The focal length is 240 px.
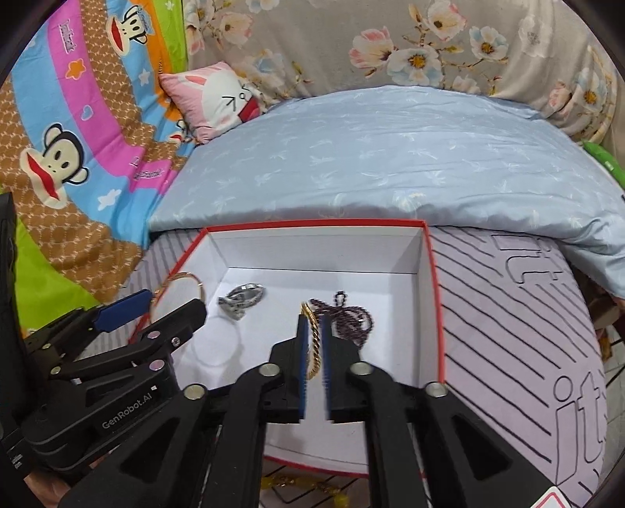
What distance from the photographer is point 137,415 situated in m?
0.061

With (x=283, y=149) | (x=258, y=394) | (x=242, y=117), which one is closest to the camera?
(x=258, y=394)

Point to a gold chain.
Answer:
[315, 344]

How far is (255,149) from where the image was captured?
503mm

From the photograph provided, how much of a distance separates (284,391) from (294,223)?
17.0 cm

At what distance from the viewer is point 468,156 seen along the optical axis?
0.326m

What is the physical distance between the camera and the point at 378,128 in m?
0.465

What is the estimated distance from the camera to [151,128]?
0.524 meters

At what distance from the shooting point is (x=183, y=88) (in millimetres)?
596

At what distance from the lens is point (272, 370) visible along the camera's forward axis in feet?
0.252

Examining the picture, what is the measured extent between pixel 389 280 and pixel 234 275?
0.584ft

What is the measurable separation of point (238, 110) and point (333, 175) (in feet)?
2.313

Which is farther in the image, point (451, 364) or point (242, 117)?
point (242, 117)

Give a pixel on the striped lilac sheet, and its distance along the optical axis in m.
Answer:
(508, 313), 0.167 m

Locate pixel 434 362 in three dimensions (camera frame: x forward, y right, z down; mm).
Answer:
(116, 68, 56)

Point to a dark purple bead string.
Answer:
(352,317)

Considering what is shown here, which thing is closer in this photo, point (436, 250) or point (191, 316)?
point (191, 316)

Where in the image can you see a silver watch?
(242, 298)

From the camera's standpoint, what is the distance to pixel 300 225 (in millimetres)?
220

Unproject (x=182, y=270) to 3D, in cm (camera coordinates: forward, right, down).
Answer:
(22.1, -13.4, 0.7)

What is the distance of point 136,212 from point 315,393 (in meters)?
0.473
